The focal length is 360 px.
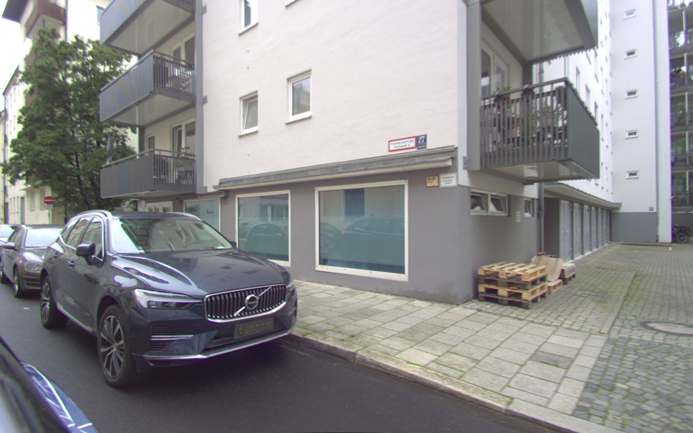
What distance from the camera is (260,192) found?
9.29m

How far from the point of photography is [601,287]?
7.68 m

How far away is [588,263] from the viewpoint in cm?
1310

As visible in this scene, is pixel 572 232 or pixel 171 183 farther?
pixel 572 232

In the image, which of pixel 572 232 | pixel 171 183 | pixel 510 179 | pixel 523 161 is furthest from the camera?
pixel 572 232

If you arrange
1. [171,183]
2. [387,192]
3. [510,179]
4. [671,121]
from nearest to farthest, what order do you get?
[387,192]
[510,179]
[171,183]
[671,121]

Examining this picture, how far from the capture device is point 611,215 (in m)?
25.8

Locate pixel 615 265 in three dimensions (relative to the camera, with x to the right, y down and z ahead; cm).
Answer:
(972, 172, 1274)

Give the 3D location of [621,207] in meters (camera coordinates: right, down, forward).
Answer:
(19.66, -0.55, 25.22)

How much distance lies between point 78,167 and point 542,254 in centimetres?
2707

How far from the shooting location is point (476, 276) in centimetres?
631

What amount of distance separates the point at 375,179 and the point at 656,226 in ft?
87.6

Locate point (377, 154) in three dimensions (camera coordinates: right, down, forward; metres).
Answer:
(0.69, -1.12, 6.85)

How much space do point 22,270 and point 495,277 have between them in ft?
28.9

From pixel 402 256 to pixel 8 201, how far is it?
49226 millimetres

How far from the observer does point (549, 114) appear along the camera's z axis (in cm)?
541

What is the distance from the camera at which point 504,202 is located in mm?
7998

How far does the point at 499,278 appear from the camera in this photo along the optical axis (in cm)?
610

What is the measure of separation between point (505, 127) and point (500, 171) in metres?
0.92

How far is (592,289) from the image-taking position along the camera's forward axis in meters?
7.55

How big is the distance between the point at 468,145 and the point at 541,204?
15.6ft

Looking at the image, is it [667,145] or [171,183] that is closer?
[171,183]

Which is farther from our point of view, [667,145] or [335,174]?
[667,145]
